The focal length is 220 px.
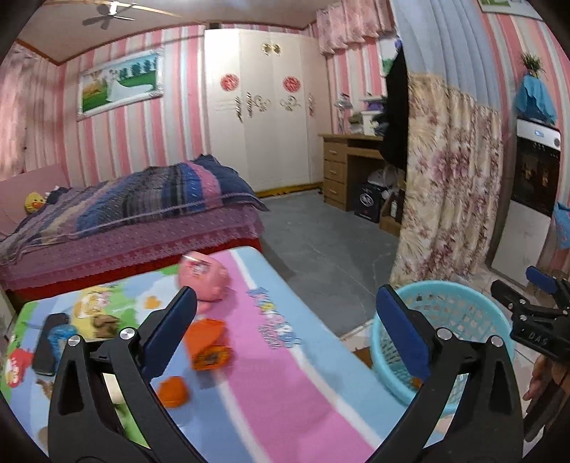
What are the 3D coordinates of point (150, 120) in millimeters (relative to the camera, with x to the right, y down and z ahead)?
(-1756, -1388, 2233)

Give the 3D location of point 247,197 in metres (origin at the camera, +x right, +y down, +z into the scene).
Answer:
(-0.189, -0.143, 1.077)

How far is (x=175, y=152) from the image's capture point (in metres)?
2.546

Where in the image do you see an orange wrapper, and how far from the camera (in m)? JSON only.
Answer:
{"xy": [208, 344], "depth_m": 0.238}

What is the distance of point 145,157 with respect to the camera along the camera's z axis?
238.4 cm

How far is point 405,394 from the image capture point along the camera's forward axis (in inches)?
6.26

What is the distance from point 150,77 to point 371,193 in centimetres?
302.0

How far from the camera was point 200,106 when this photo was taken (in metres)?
2.465

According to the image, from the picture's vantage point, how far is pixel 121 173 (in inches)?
90.15

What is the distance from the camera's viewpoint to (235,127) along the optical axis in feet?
7.272

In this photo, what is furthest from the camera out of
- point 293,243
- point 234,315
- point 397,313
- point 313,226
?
point 313,226

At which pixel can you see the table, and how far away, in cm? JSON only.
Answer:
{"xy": [285, 392], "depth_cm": 20.0}

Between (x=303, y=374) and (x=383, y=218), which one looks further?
(x=383, y=218)

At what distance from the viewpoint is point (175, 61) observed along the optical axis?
204.3 centimetres

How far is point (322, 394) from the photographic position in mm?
193

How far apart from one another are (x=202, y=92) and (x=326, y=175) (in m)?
1.997

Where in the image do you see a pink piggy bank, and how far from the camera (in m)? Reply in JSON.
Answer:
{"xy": [205, 276], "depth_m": 0.321}

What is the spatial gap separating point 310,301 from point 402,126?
1148mm

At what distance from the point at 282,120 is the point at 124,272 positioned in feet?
7.435

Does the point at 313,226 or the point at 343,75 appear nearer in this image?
the point at 313,226
